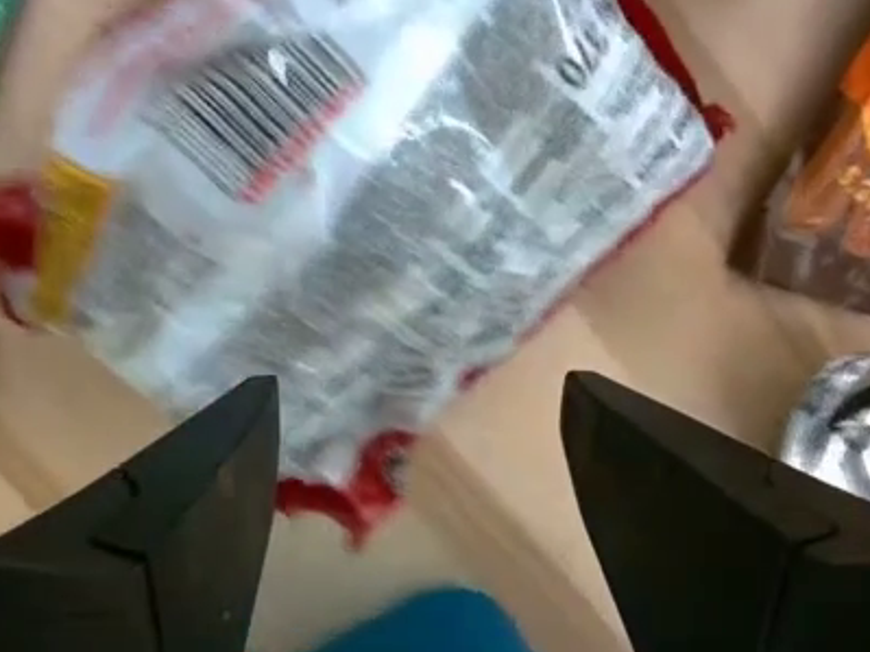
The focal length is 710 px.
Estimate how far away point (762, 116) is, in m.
0.161
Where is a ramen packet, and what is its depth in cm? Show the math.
Pixel: (384, 125)
Endpoints: (163, 0), (525, 334)
Apparent span = √((525 - 163)² + (334 - 0)²) = 493 px
Physical span ≈ 8.4 cm
Depth = focal length × physical span / apparent span = 710 × 8.4 / 493 = 12.1 cm
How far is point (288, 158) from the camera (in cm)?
11.2
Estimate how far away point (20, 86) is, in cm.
14.7
